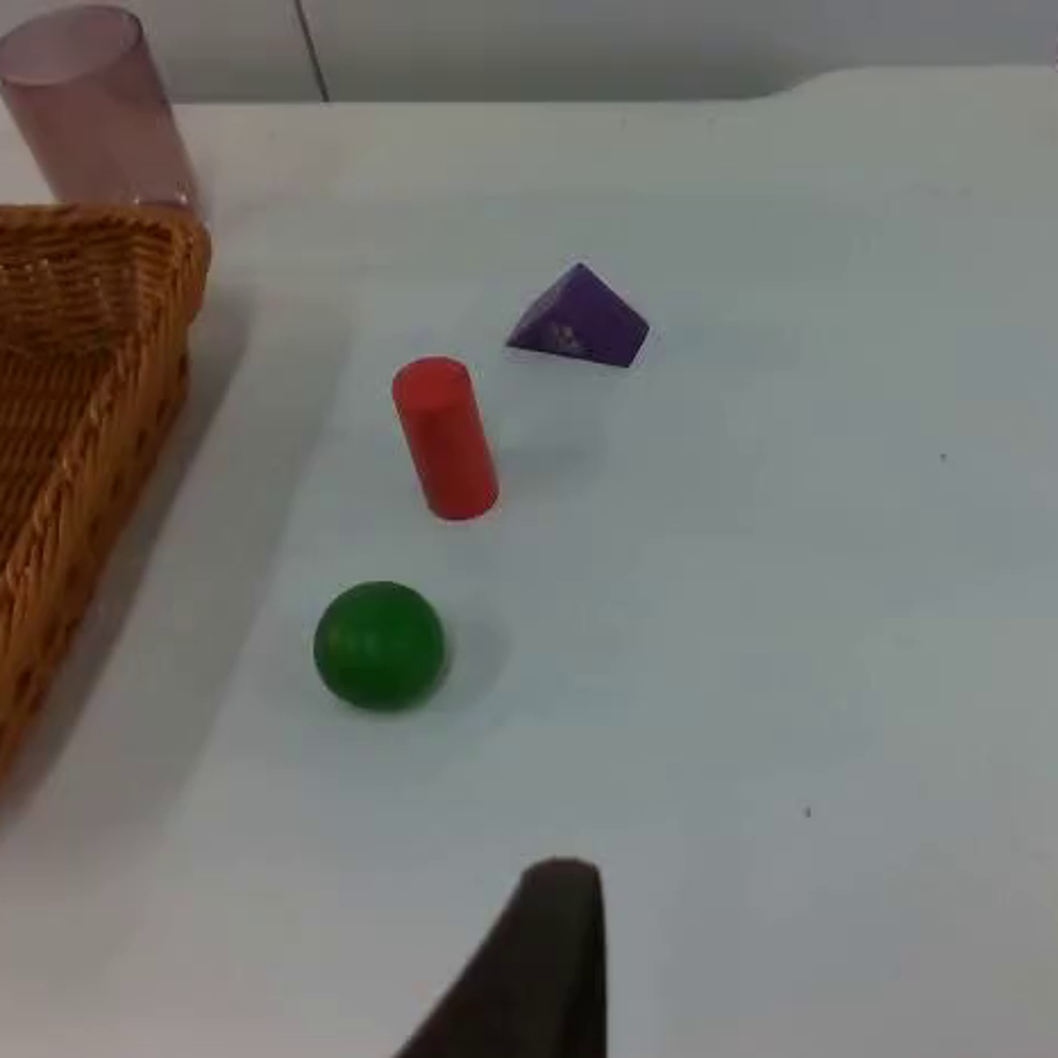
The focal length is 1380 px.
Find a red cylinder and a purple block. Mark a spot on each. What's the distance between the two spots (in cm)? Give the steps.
Red cylinder: at (434, 402), depth ≈ 50.0 cm
Purple block: at (577, 318), depth ≈ 58.4 cm
Gap across the image ≈ 6.6 cm
Depth gap = 58.4 - 50.0 = 8.4 cm
Distance = √(gap across the image² + depth gap²) = √(6.6² + 8.4²) = 10.7 cm
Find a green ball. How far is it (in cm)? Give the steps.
Position in the image: (380, 636)
Edge pixels: (314, 645), (443, 645)
Apparent size = 443 - 314 = 129 px
Actual size ≈ 4.3 cm
Distance from the camera = focal length × actual size / apparent size = 1380 × 4.3 / 129 = 46.0 cm
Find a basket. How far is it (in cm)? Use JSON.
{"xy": [66, 305], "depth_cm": 60.4}
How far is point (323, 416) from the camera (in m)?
0.59
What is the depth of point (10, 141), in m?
0.76
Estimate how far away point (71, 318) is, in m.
0.61
